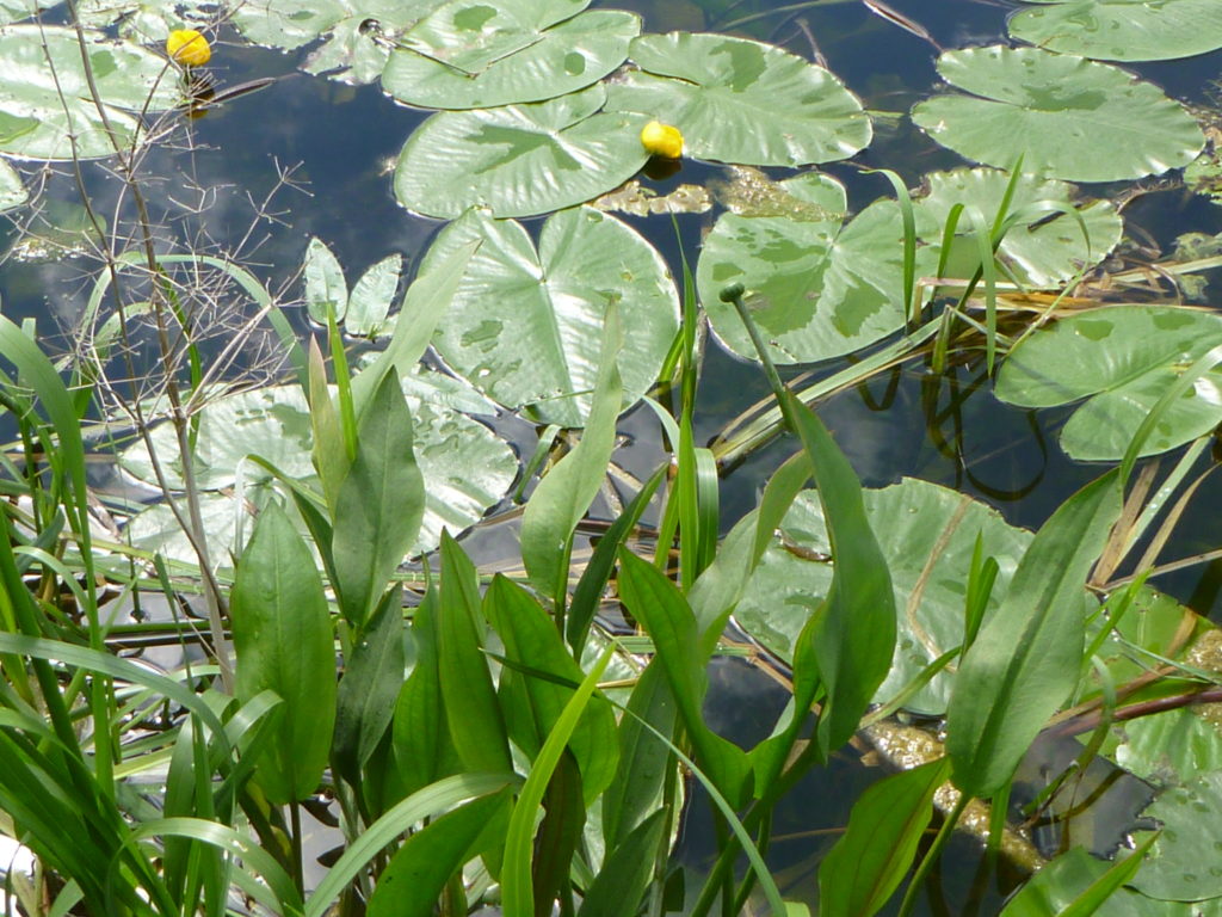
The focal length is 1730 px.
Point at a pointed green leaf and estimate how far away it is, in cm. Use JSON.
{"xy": [1029, 645], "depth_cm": 82.5}
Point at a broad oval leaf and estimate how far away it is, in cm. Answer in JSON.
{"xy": [289, 447], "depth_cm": 120.7}
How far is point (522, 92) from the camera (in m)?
1.521
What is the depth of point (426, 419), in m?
1.220
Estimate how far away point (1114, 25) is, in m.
1.600
